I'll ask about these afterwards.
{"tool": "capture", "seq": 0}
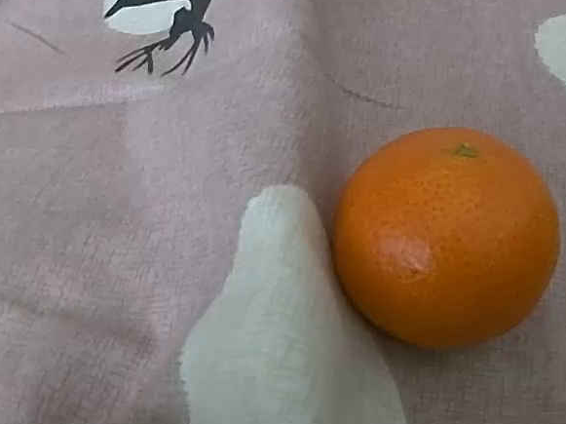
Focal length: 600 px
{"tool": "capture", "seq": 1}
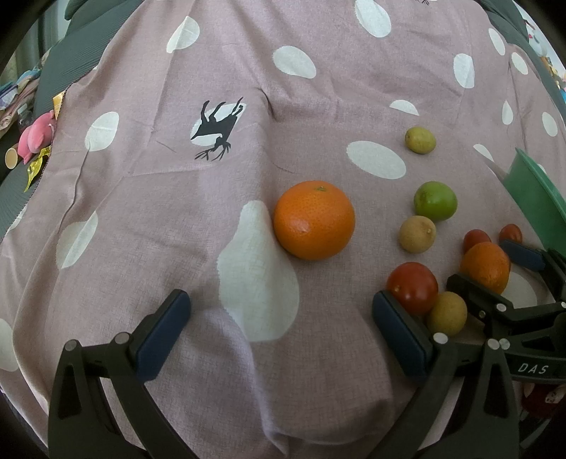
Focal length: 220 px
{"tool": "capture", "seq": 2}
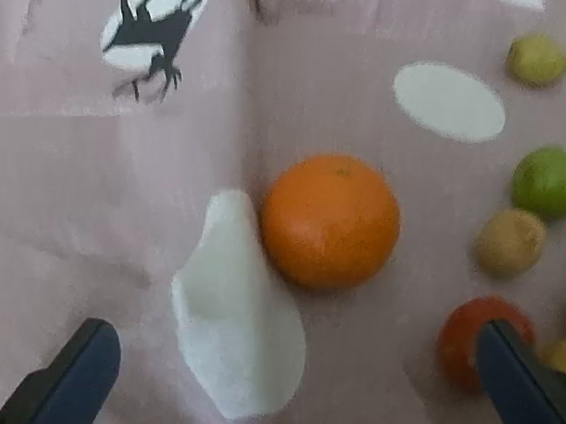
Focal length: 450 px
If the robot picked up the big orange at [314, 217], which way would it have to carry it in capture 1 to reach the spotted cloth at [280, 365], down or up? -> down
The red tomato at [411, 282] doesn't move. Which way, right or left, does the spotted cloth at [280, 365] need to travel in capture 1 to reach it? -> right
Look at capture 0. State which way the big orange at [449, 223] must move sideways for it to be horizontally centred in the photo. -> left
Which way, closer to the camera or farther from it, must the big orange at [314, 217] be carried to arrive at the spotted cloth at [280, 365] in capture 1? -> closer
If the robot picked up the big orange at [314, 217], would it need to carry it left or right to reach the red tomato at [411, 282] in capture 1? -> right
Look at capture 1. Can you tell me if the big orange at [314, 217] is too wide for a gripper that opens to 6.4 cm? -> no
